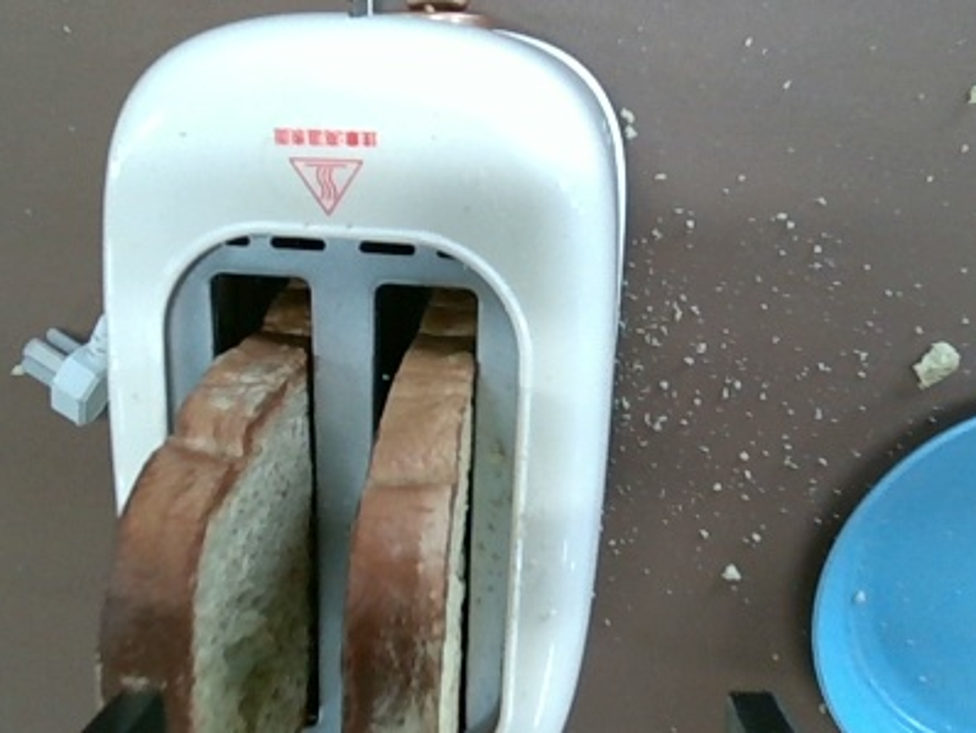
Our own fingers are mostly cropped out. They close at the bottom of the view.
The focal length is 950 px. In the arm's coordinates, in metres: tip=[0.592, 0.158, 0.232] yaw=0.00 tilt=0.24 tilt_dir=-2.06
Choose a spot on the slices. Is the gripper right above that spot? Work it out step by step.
Slices: at (244, 592)
Where the gripper would land: (475, 611)
Gap right in the picture ≈ -0.053 m
Gap up in the picture ≈ -0.003 m
Picture right, in the arm's axes = (cos(yaw), sin(yaw)) = (cos(0.00), sin(0.00)) = (1.000, 0.000)
Picture up, in the arm's axes = (-sin(yaw), cos(yaw)) = (0.000, 1.000)
Move = gap right × picture right + gap up × picture up = -0.053 × (1.000, 0.000) + (-0.003) × (0.000, 1.000) = (-0.053, -0.003) m
Target = tip + move = (0.592, 0.158) + (-0.053, -0.003) = (0.539, 0.155) m
Distance to move = √((-0.053)² + (-0.003)²) = 0.053 m
Lined up (within 0.02 m)? 0.053 ≥ 0.02, so no
